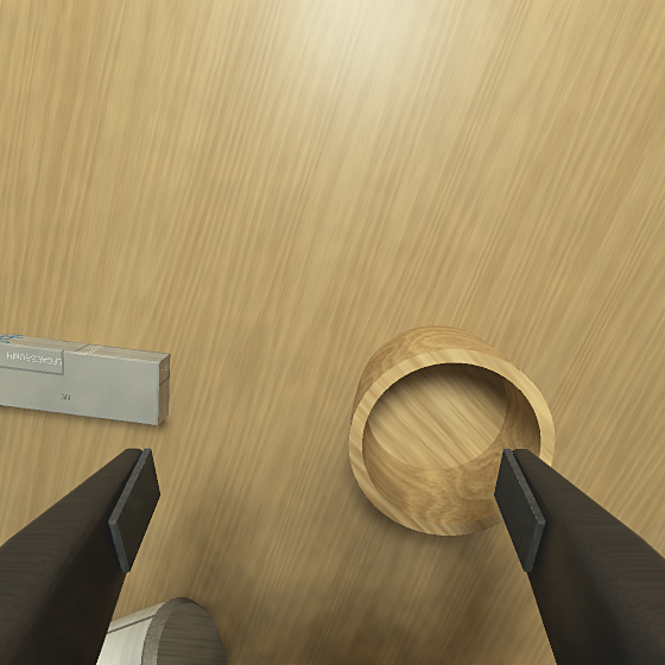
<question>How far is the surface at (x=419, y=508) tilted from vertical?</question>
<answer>1°</answer>
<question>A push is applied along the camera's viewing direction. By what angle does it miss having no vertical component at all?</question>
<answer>76°</answer>
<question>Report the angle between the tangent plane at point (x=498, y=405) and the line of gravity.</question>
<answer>90°</answer>
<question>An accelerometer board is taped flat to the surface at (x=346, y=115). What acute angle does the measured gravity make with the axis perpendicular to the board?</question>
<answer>0°</answer>
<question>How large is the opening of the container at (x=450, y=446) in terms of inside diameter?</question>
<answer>0.065m</answer>
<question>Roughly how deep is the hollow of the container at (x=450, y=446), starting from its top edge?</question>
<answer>0.039m</answer>
